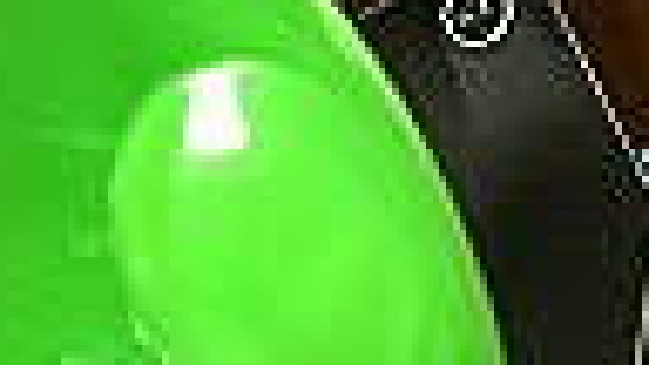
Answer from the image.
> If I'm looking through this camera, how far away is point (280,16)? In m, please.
Estimated at 0.145 m.
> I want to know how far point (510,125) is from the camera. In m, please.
It's roughly 0.494 m from the lens.
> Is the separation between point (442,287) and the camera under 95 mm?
no
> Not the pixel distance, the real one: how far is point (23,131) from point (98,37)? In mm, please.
About 37 mm.
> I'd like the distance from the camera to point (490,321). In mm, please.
Its depth is about 110 mm.
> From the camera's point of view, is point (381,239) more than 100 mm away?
yes
